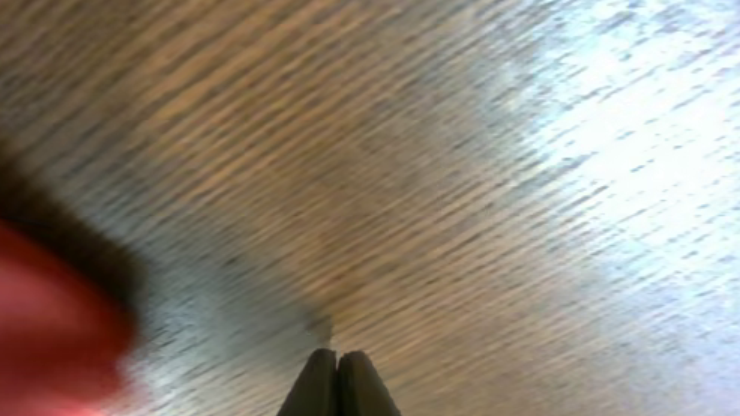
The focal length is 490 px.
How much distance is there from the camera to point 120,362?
9.1cm

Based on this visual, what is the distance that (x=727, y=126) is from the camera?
88 millimetres

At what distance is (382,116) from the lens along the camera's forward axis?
76 mm

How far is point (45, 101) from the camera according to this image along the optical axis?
0.07m

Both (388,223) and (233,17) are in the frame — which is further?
(388,223)

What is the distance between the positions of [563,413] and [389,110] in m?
0.10

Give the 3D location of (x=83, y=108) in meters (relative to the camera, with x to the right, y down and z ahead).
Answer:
(-0.042, -0.014, 0.067)

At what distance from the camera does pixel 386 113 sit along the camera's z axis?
76 millimetres

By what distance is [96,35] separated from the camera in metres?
0.06

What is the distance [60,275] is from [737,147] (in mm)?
121

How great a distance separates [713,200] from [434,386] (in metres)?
0.07

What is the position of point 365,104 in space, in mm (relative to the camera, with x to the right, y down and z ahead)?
(-1, -16, 74)

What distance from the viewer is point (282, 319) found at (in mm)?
95

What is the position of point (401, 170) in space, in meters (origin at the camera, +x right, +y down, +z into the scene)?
(0.005, -0.006, 0.082)

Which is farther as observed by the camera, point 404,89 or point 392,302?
point 392,302

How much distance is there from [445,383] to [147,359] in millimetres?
65

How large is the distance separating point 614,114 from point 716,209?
35mm

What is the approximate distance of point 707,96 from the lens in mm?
84

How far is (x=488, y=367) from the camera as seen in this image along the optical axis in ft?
0.37

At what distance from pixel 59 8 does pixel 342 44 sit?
0.04m

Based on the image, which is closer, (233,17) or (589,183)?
(233,17)
